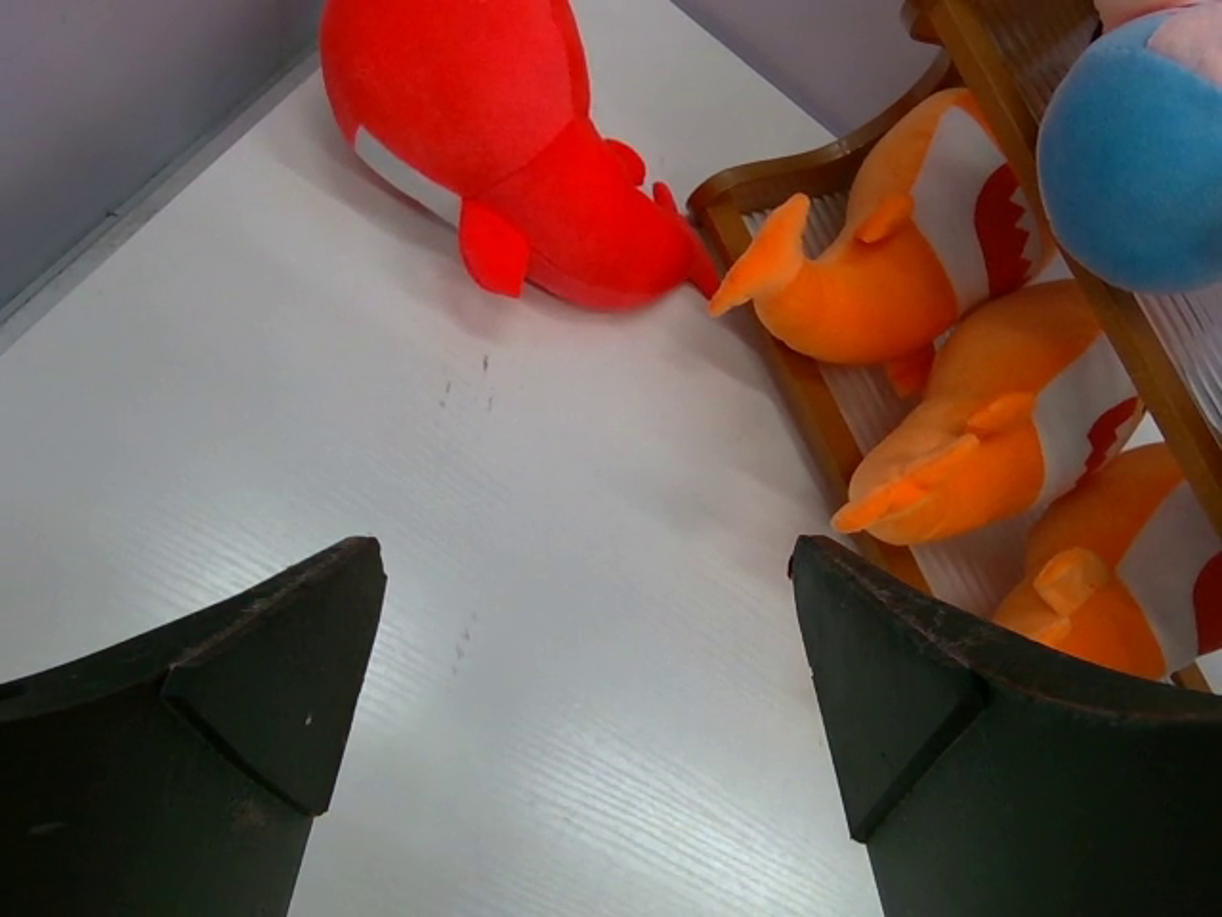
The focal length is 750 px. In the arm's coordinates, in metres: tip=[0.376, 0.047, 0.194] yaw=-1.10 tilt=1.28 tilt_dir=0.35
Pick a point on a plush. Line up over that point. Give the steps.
Plush: at (1028, 402)
Spot straight below the gripper: (434, 659)
Error right in the picture ≈ 0.224 m
Error up in the picture ≈ 0.103 m
Picture right, in the arm's axes = (cos(yaw), sin(yaw)) = (cos(-1.10), sin(-1.10)) = (0.454, -0.891)
Picture up, in the arm's axes = (-sin(yaw), cos(yaw)) = (0.891, 0.454)
Move = error right × picture right + error up × picture up = 0.224 × (0.454, -0.891) + 0.103 × (0.891, 0.454) = (0.193, -0.153) m
Goal = tip + move = (0.376, 0.047) + (0.193, -0.153) = (0.569, -0.106) m
Distance to move = √(0.193² + (-0.153)²) = 0.246 m
Lined up before moving (within 0.02 m)? 0.246 ≥ 0.02, so no
